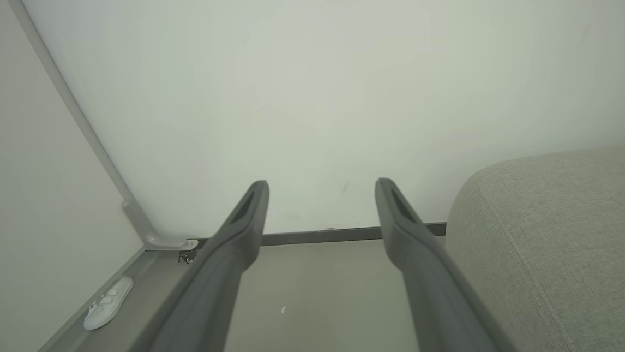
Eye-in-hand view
For this image, determine the depth of the spot at (584, 167). I need it in centimetres. Just the number.
Answer:
33.6
quick q: the spot at (63, 4) farther from cam than the spot at (104, 336)? True or false?
Answer:
false
Determine whether the spot at (568, 234) is positioned at a distance of less than 13 centimetres from the camera. True or false?
Answer:
false
How far back from the lens is the spot at (487, 197) in centimetres? Just the number.
Answer:
37.0
Looking at this photo, would you say the spot at (190, 189) is nearer to the camera than the spot at (506, 129)? True or false?
Answer:
false
Please determine how far apart the spot at (190, 189) and the spot at (63, 4) are. I need it in centimetres. Just the number.
Answer:
55.3
